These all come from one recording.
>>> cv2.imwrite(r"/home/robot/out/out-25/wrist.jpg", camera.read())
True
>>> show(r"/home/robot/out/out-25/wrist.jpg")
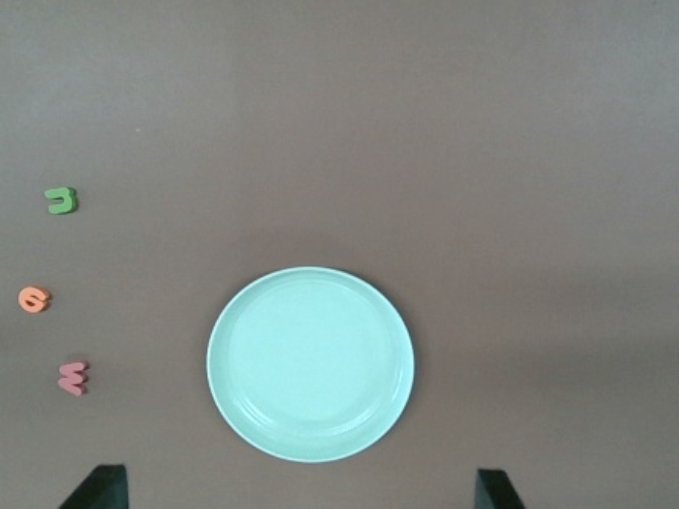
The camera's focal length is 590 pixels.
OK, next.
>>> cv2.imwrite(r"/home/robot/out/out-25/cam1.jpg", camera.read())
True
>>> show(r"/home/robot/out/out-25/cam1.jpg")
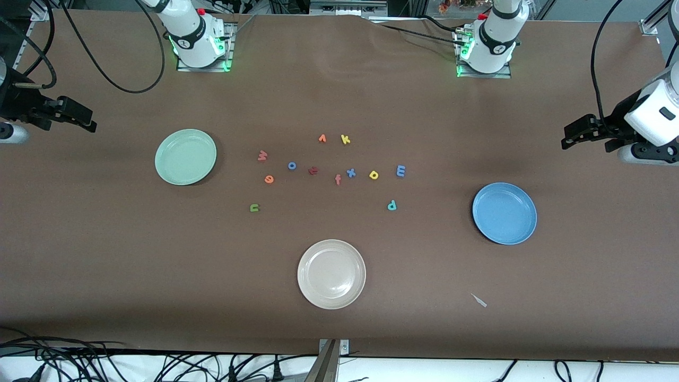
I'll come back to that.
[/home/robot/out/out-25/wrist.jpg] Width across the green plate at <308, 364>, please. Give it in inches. ~8 inches.
